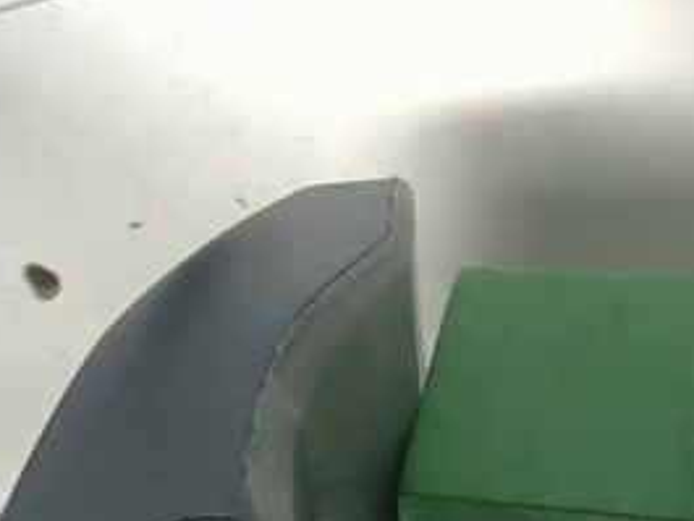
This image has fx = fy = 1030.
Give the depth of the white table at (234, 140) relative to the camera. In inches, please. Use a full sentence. The range from the camera to the white table at (234, 140) is 8.2 inches.
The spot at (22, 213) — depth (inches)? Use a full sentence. The camera is separated from the spot at (22, 213) by 9.3 inches.
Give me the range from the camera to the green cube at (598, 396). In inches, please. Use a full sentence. The image puts the green cube at (598, 396) at a depth of 4.3 inches.
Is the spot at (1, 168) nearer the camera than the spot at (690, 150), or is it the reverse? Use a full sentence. For the spot at (1, 168) versus the spot at (690, 150), closer to the camera is the spot at (690, 150).
